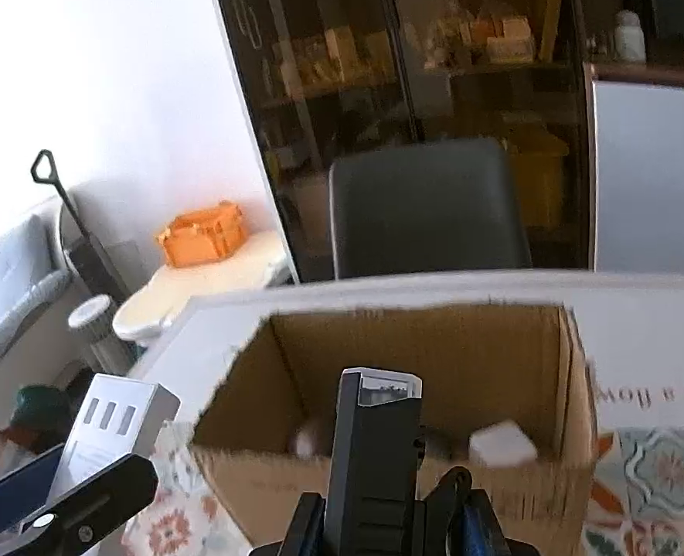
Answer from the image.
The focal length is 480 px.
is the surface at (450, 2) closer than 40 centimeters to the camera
no
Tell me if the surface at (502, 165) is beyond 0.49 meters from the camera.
yes
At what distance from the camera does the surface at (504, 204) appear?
90.7 centimeters
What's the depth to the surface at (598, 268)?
103.3 centimeters
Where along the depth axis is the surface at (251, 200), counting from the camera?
175.6 centimeters
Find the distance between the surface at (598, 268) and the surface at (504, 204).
33.7 centimeters
